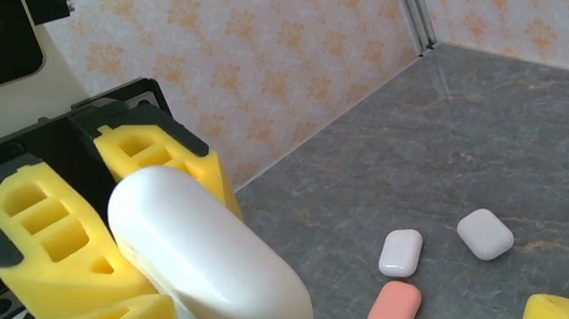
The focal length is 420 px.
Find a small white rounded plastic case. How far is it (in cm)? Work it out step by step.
Location: (398, 262)
Opposite edges: (395, 276), (405, 230)
Apparent span = √((405 − 395)² + (276 − 230)²) = 47 px
Physical span ≈ 5.5 cm
Distance from the camera = focal length × physical span / apparent span = 420 × 5.5 / 47 = 49.1 cm
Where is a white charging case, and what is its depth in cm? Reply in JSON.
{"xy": [242, 302], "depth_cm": 9.1}
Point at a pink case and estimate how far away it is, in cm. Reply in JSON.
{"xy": [395, 307], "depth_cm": 42.0}
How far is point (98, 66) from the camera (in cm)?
64.6
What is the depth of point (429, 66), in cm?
80.3
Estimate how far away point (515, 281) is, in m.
0.410
